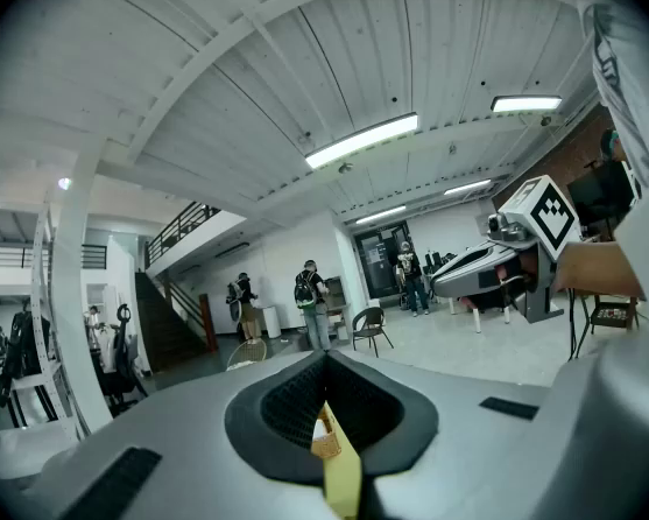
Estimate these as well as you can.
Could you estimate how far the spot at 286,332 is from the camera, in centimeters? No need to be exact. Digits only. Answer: 385
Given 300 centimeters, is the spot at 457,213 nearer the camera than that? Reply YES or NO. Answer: NO
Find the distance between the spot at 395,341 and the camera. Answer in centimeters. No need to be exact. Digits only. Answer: 265
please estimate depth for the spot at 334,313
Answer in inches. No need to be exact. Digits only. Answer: 127
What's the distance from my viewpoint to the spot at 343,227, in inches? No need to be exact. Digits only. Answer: 181
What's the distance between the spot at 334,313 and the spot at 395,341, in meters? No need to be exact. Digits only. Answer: 1.19
